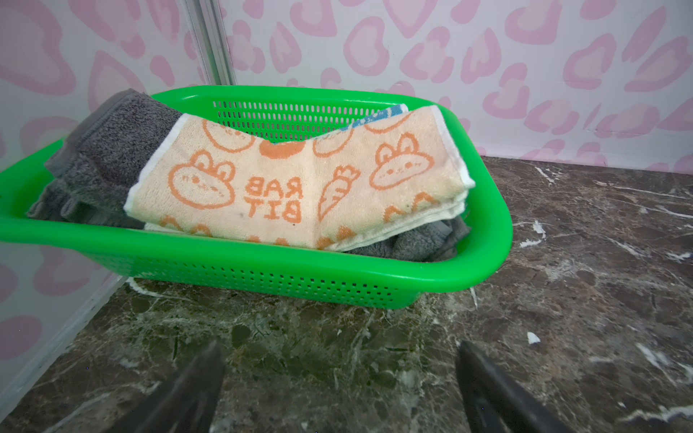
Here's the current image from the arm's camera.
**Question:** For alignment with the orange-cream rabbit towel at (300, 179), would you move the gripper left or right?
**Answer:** left

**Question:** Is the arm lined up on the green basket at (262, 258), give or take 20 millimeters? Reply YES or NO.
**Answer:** NO

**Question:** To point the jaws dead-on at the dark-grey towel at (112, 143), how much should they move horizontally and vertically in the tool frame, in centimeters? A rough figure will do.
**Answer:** left: 18 centimeters / up: 5 centimeters

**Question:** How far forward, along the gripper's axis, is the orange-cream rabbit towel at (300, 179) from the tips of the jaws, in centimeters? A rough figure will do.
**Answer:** 16 centimeters

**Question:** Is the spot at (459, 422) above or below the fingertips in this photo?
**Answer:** below

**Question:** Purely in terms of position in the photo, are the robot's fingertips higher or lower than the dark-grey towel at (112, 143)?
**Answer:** lower

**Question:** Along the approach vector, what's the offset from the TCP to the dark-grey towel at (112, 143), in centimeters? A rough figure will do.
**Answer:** 14 centimeters

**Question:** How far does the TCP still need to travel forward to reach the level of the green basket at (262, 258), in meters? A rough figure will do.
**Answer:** 0.05 meters

